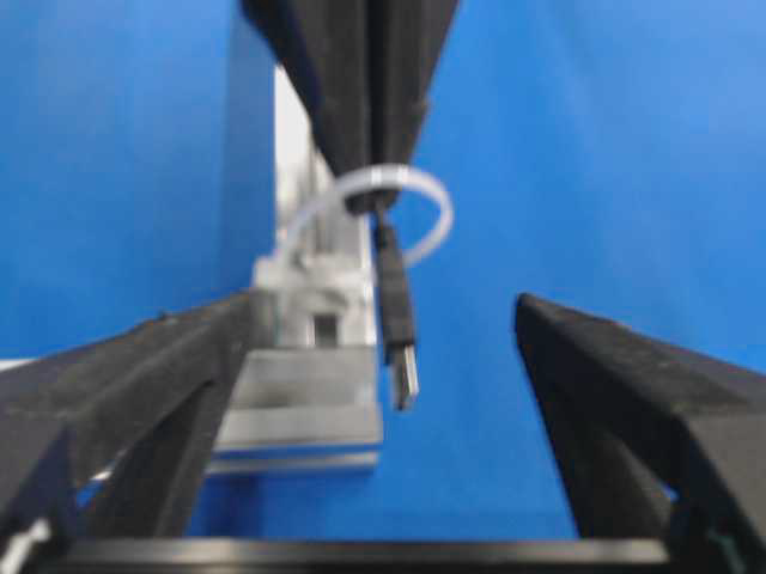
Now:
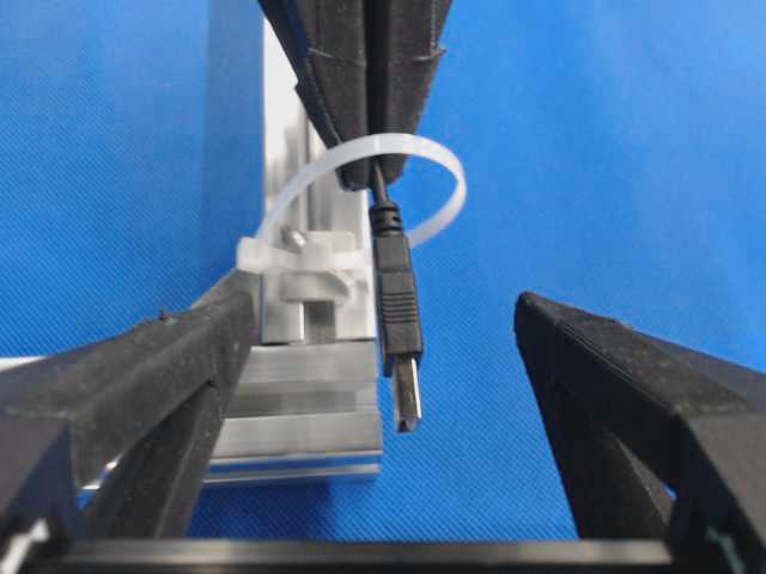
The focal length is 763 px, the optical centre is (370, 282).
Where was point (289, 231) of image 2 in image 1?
[298, 255]
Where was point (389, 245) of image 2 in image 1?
[388, 254]
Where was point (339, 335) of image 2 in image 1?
[342, 342]
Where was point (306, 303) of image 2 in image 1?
[314, 316]
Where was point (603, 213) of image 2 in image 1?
[573, 250]
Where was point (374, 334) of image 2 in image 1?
[373, 340]
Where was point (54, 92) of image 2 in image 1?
[91, 140]
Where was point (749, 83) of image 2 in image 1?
[701, 141]
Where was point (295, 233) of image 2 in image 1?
[303, 257]
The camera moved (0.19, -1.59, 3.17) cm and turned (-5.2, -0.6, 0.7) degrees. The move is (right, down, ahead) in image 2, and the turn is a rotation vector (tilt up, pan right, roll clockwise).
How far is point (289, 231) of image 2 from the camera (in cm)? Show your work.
In image 1: (298, 255)
Lens distortion: small
Corrected for the turn = (298, 255) rotated by (5.2, 0.6, -0.7) degrees = (305, 186)
Parallax in y = 186 - 231 = -45 px
Pixels from centre = 186 - 282 = -96 px
Depth = (focal length * move down - pixels from centre * move ahead) / parallax = (763 * (-1.59) - (-96) * 3.17) / (-45) = (-1213.17 - (-304.32)) / (-45) = -908.85 / (-45) = 20.2 cm
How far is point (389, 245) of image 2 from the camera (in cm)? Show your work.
In image 1: (388, 254)
Lens distortion: small
Corrected for the turn = (388, 254) rotated by (5.2, 0.6, -0.7) degrees = (395, 184)
Parallax in y = 184 - 245 = -61 px
Pixels from centre = 184 - 282 = -98 px
Depth = (focal length * move down - pixels from centre * move ahead) / parallax = (763 * (-1.59) - (-98) * 3.17) / (-61) = (-1213.17 - (-310.66)) / (-61) = -902.51 / (-61) = 14.8 cm
